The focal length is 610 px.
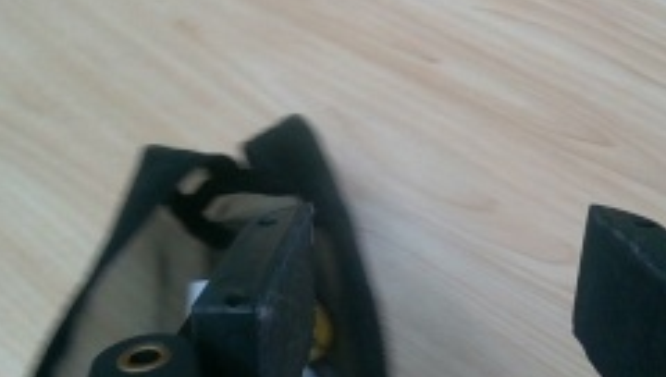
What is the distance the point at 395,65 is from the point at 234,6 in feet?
0.35

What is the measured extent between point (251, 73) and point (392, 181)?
0.10m

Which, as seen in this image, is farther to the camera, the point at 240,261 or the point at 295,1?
the point at 295,1

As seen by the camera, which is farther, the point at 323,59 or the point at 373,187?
the point at 323,59

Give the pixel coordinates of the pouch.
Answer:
(356,322)

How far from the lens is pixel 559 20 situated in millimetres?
326

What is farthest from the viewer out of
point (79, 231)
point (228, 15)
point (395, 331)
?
point (228, 15)

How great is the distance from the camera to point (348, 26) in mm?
344

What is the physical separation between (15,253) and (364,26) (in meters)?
0.21

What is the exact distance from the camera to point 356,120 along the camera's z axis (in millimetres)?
303

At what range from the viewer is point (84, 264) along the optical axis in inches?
10.88

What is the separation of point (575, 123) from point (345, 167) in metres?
0.11

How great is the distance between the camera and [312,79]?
1.061 feet

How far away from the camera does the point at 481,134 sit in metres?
0.29

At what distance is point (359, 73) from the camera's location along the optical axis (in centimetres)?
32.2

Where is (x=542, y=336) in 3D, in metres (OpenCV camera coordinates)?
(0.082, 0.058, 0.227)

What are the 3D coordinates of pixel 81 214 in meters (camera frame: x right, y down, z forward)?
(-0.116, 0.013, 0.292)

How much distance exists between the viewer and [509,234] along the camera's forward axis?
0.26 meters
